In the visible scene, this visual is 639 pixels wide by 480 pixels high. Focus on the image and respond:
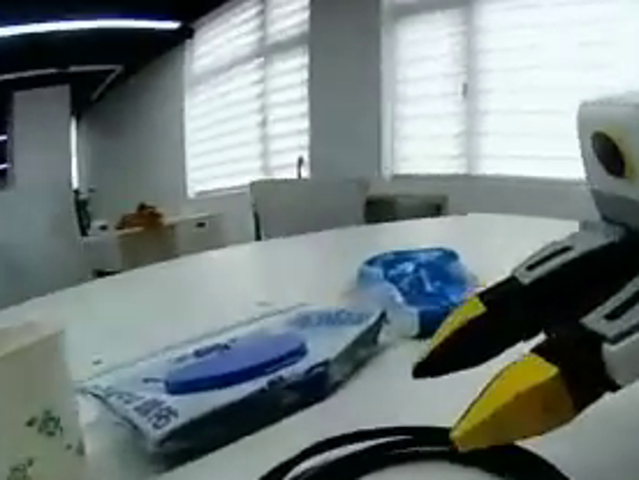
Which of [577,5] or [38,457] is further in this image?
[577,5]

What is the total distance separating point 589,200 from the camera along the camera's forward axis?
6.986ft

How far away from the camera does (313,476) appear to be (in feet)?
0.619

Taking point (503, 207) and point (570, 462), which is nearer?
point (570, 462)

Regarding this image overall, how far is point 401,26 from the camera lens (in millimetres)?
2850

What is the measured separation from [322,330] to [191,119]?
15.128ft

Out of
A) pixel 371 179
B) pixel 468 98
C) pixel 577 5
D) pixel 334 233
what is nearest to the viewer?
pixel 334 233

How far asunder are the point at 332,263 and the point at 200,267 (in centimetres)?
25.7

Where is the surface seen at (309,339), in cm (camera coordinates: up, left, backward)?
(-7.3, 0.8, -35.7)

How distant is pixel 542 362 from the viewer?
0.164m

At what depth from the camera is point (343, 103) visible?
3.144 m

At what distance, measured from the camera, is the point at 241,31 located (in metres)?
3.968

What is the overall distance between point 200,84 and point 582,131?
4.692m

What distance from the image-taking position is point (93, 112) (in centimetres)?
610.8

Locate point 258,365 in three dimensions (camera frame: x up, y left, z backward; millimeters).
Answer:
(-74, 38, -290)

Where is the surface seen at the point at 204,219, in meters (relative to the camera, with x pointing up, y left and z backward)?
(0.178, 0.807, -3.427)

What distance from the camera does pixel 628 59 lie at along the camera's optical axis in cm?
192.6

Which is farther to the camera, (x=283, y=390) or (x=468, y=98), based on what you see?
(x=468, y=98)

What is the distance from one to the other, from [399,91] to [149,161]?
3.164 m

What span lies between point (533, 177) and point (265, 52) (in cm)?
240.6

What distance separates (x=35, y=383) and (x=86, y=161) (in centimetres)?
691.6

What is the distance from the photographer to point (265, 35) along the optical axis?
375.2 centimetres

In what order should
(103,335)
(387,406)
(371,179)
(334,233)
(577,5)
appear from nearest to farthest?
(387,406), (103,335), (334,233), (577,5), (371,179)
